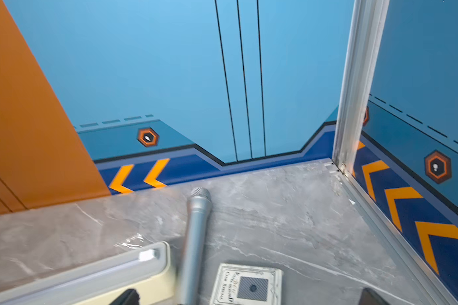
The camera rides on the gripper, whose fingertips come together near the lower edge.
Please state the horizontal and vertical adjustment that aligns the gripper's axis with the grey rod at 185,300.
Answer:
Left: 8.5 cm and down: 18.4 cm
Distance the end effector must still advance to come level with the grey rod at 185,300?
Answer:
13.1 cm
